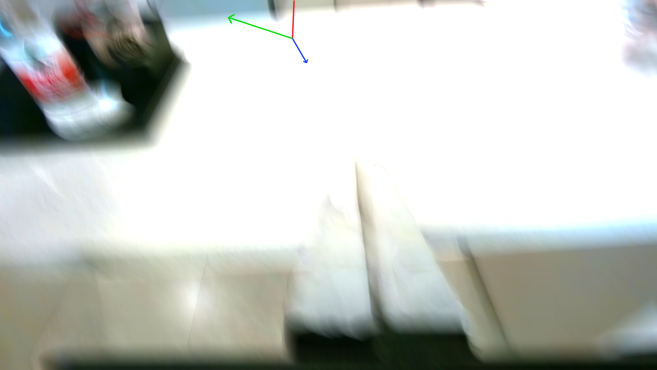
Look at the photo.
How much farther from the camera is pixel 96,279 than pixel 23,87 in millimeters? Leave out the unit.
766

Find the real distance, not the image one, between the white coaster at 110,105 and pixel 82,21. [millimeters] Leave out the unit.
162

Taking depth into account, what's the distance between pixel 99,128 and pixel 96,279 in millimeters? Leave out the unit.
1042

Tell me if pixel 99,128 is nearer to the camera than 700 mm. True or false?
true

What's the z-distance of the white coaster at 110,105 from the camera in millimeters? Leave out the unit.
495

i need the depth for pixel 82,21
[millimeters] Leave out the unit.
528

